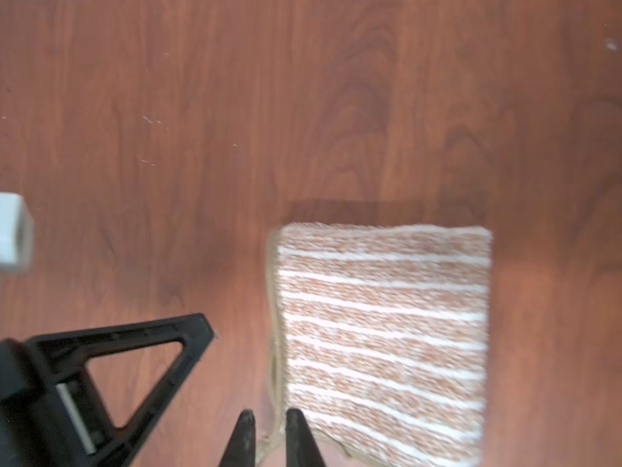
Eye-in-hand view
How far is the dishcloth at (378, 297) beyond where the jaws currently end, along the gripper axis, in mm? Answer: 97 millimeters.
Operator check: the dishcloth at (378, 297) left or right of TCP? Answer: Right.
